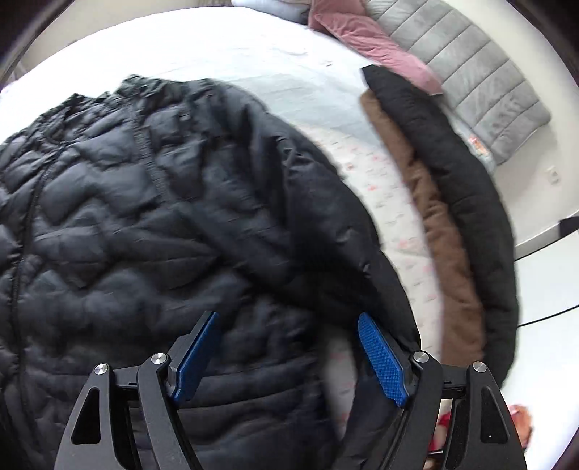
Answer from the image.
**Question:** What distance separates the jacket at (144, 216) from the camera? A rough figure will do.
**Answer:** around 5 inches

**Question:** What distance separates the spot at (298, 333) from the camera? A rough figure will do.
**Answer:** around 6 inches

**Question:** What distance separates the spot at (204, 273) from the camera? A rough figure will do.
**Answer:** around 6 inches

**Question:** What distance separates the spot at (106, 341) from the camera? A rough figure will do.
**Answer:** around 4 inches

**Question:** What distance separates the spot at (400, 316) from the camera? A rough figure will do.
**Answer:** around 4 inches

**Question:** What distance separates the spot at (293, 333) from the camera? A rough figure will do.
**Answer:** around 6 inches

